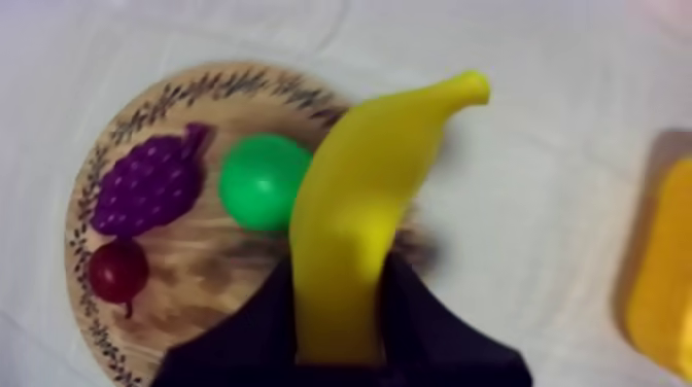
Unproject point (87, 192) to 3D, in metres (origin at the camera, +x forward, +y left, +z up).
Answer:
(0.288, 0.233, 0.002)

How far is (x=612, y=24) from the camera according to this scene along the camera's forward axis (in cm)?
31.5

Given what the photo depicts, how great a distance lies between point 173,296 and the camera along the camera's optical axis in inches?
11.30

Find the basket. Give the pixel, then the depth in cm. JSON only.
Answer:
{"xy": [664, 279], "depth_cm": 23.8}

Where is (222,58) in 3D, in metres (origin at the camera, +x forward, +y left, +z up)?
(0.305, 0.112, 0.113)

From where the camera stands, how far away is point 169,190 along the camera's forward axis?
9.96 inches

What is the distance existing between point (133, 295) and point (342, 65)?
24.4 centimetres

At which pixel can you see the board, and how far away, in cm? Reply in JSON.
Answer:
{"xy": [206, 279], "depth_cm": 28.9}

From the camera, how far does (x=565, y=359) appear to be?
28.9 centimetres

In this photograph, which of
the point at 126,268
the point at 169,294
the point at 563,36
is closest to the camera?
the point at 126,268

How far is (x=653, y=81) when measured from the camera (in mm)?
312

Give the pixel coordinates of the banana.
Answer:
(355, 226)

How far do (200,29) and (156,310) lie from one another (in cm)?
24.0

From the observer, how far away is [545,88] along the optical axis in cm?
30.7

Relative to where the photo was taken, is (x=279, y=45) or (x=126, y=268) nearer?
(x=126, y=268)

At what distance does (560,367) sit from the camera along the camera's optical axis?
0.945 feet

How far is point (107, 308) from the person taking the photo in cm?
28.2

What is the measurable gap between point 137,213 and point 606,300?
1.256 feet

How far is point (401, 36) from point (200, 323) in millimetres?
281
